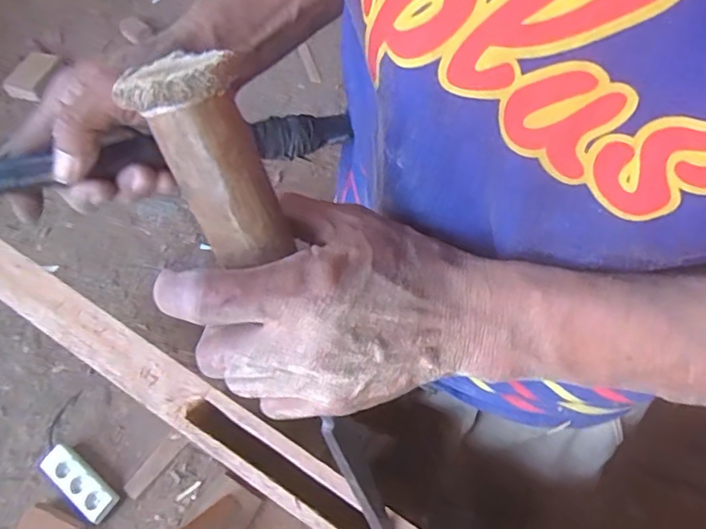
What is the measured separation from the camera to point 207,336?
258 mm

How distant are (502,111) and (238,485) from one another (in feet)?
3.742

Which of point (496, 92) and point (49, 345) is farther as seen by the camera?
point (49, 345)

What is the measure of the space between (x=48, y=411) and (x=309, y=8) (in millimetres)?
1295

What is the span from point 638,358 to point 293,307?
15.5 centimetres

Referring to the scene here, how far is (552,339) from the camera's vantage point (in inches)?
10.13

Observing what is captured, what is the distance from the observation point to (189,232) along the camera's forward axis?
1.629 meters

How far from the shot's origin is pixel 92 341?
1.467 ft

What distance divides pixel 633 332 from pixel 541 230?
6.0 cm

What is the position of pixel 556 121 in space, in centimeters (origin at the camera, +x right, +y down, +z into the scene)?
(7.0, -4.9, 19.2)

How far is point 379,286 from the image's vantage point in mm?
250

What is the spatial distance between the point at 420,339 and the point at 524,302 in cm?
5.1

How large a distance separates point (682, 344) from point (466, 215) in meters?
0.110

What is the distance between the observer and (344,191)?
0.453 meters

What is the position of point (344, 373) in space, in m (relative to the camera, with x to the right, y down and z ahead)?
(-0.003, 0.047, 0.252)

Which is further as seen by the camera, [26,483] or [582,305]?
[26,483]

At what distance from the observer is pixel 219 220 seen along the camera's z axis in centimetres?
24.3

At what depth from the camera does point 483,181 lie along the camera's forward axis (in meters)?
0.250

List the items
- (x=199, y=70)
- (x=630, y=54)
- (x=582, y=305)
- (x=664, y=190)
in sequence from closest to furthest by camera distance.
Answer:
(x=630, y=54), (x=664, y=190), (x=199, y=70), (x=582, y=305)

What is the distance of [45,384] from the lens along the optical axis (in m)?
1.430

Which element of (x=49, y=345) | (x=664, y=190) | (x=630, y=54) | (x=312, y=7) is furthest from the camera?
(x=49, y=345)

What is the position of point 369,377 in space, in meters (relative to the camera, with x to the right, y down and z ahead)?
(0.008, 0.050, 0.257)

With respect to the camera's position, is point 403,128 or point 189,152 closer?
point 189,152
